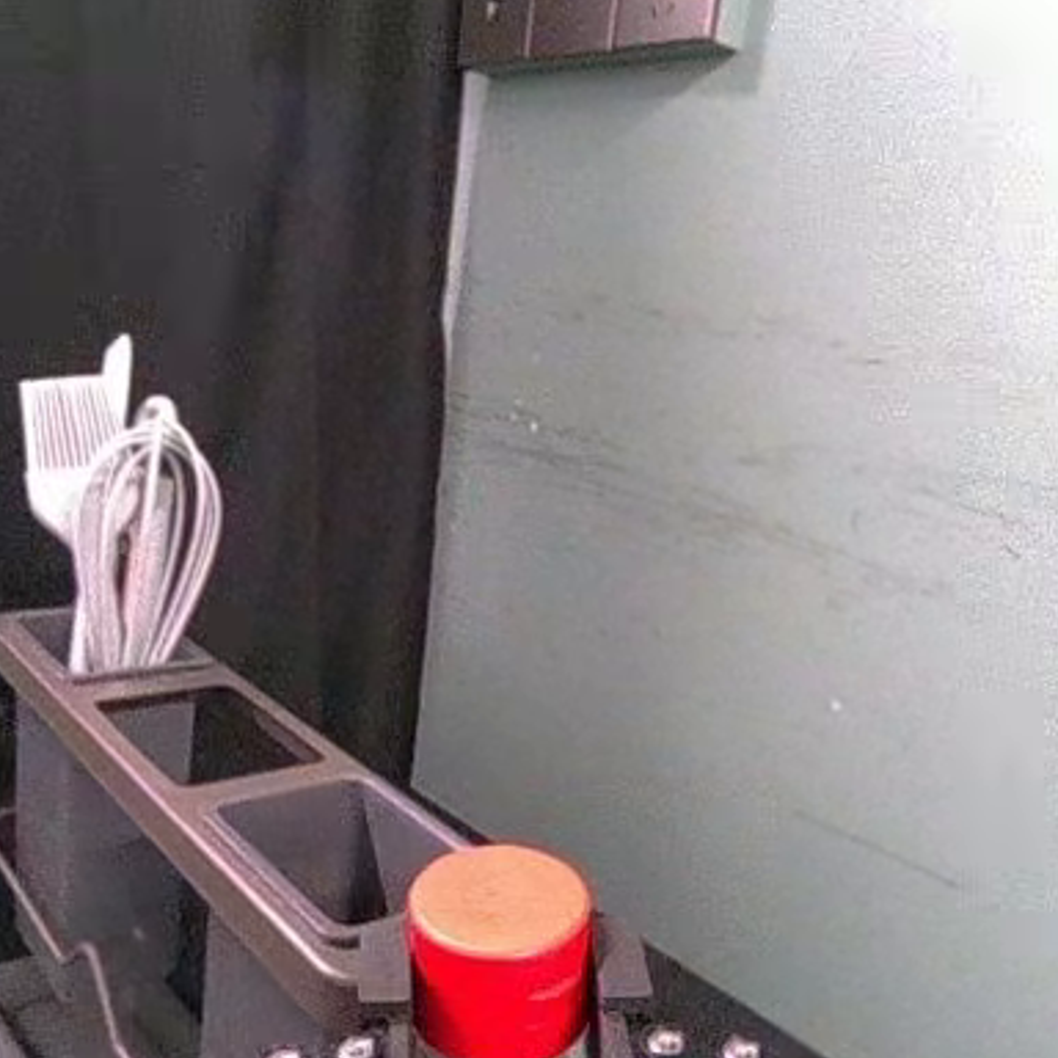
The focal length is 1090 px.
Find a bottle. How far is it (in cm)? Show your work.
Location: (502, 957)
Endpoints: (418, 1021), (588, 1010)
Size in pixels = sqrt((588 - 418)**2 + (1021 - 1010)**2) = 170 px
Physical size ~ 2.3 cm
Distance = focal length * physical size / size in pixels = 1090 * 2.3 / 170 = 14.7 cm
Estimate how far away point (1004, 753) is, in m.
0.67
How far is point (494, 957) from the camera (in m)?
0.14
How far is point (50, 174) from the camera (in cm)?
85.3
